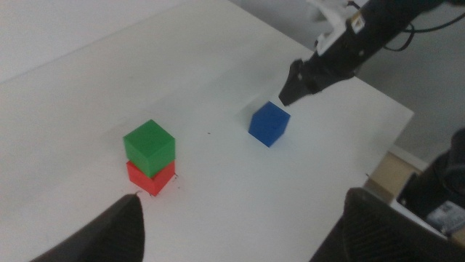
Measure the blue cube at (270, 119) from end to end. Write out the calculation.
True size: about 6.8 cm
Opposite edges: (257, 138), (279, 108)
Size in the image = sqrt((279 - 257)^2 + (138 - 108)^2) = 37 px
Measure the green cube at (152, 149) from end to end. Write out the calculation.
True size: about 6.9 cm
Opposite edges: (136, 129), (165, 166)
Size in the image = sqrt((165 - 136)^2 + (166 - 129)^2) = 47 px
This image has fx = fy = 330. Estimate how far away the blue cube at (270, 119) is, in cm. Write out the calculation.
Distance from the camera = focal length * true size / size in the image = 330 * 6.8 / 37 = 60.6 cm
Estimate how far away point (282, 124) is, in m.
0.570
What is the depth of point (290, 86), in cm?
49.7
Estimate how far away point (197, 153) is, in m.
0.572
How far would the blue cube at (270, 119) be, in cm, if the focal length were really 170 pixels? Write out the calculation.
Distance from the camera = focal length * true size / size in the image = 170 * 6.8 / 37 = 31.2 cm
